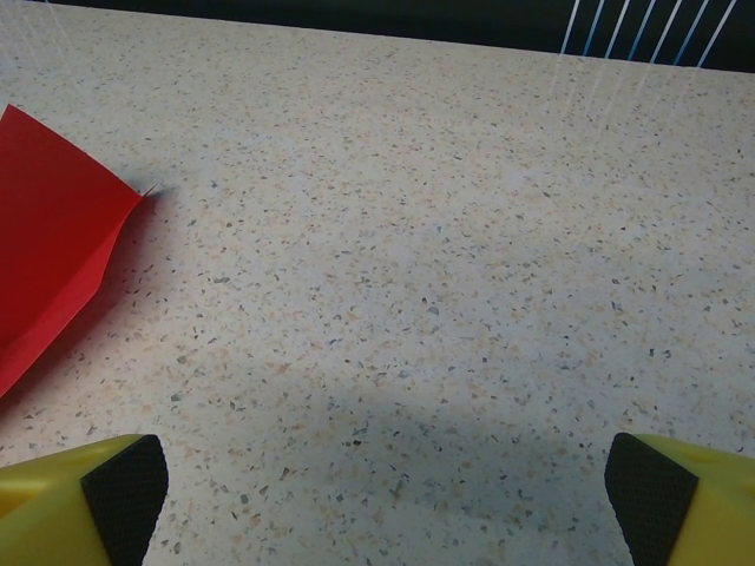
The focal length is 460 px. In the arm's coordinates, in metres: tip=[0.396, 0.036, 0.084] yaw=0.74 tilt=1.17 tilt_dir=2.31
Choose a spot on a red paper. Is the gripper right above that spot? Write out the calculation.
Red paper: at (66, 206)
Going straight down, the gripper lands at: (381, 543)
Offset right in the image ≈ -0.149 m
Offset up in the image ≈ 0.135 m
Image right, in the arm's axes = (cos(yaw), sin(yaw)) = (cos(0.74), sin(0.74)) = (0.738, 0.674)
Image up, in the arm's axes = (-sin(yaw), cos(yaw)) = (-0.674, 0.738)
Move = offset right × image right + offset up × image up = -0.149 × (0.738, 0.674) + 0.135 × (-0.674, 0.738) = (-0.201, -0.001) m
Goal = tip + move = (0.396, 0.036) + (-0.201, -0.001) = (0.195, 0.035) m
Length of the move = √((-0.201)² + (-0.001)²) = 0.201 m
Lined up (within 0.02 m)? 0.201 ≥ 0.02, so no
